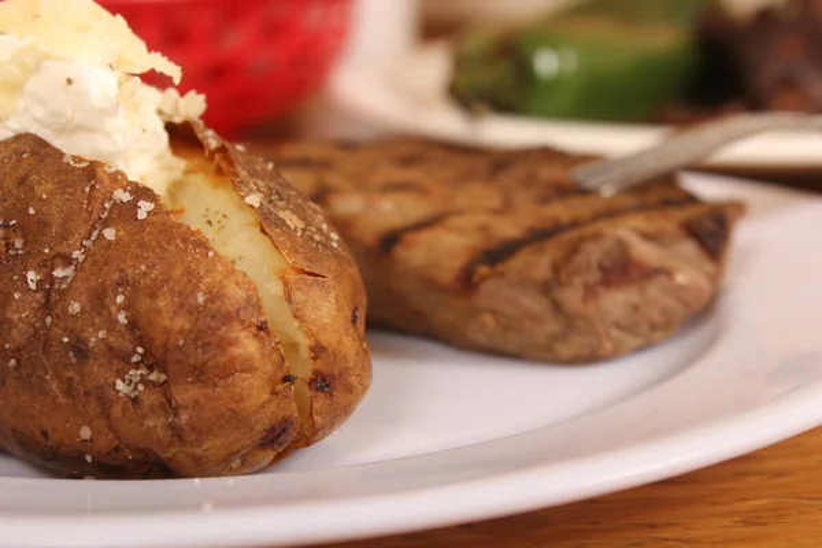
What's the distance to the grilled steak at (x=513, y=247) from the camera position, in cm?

43.5 cm

